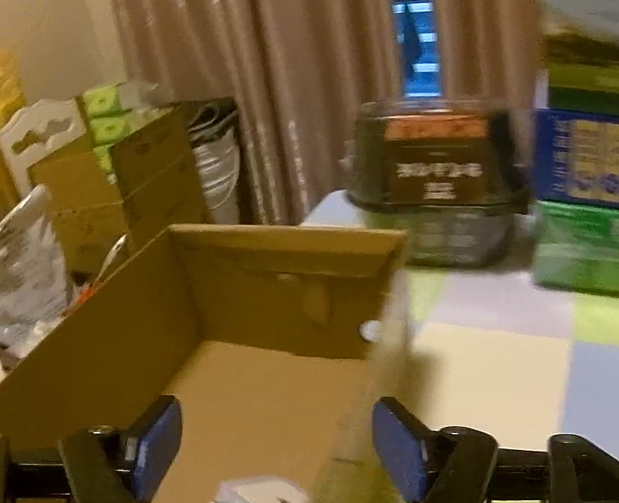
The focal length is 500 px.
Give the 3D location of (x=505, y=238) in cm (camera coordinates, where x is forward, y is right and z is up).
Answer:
(52.8, 21.4, 1.6)

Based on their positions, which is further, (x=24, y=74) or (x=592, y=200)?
(x=24, y=74)

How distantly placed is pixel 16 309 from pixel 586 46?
109.8cm

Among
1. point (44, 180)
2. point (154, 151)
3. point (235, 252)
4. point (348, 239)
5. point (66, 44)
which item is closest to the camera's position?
point (348, 239)

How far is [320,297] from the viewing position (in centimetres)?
41.9

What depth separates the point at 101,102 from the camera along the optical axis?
1.301 metres

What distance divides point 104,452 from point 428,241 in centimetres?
48.8

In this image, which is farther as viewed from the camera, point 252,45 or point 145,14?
point 145,14

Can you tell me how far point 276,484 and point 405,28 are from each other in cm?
143.0

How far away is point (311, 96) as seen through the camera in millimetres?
1587

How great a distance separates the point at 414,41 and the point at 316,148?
48.4 cm

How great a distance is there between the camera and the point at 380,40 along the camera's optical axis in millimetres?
1417

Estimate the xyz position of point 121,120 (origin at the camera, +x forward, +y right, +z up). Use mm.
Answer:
(1308, -513, 369)

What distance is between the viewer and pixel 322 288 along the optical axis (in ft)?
1.359

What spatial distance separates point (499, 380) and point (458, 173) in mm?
205

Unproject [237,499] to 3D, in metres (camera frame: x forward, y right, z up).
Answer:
(0.274, -0.042, -0.147)

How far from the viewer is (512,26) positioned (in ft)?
4.057

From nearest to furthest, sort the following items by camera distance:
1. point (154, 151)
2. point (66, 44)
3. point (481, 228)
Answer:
point (481, 228)
point (154, 151)
point (66, 44)

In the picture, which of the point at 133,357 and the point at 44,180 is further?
the point at 44,180

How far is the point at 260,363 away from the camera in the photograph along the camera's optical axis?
1.498 ft

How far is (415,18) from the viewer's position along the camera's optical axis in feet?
4.610

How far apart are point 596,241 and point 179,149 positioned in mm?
1126

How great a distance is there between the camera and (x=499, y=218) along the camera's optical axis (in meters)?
0.506
